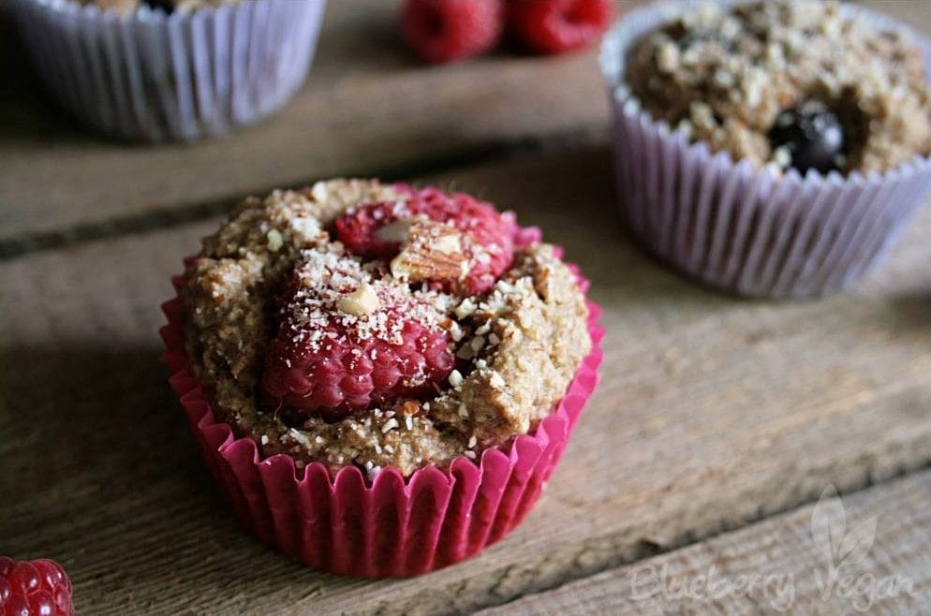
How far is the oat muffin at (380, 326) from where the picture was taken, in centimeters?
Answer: It's about 23.4 centimeters away.
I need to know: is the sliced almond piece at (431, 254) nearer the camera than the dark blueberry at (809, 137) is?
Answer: yes
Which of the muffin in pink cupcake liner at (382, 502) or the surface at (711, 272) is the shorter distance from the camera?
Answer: Pretty sure it's the muffin in pink cupcake liner at (382, 502).
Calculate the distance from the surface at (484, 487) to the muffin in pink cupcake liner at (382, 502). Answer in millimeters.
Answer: Looks like 17 millimeters.
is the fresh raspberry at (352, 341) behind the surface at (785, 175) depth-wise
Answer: no
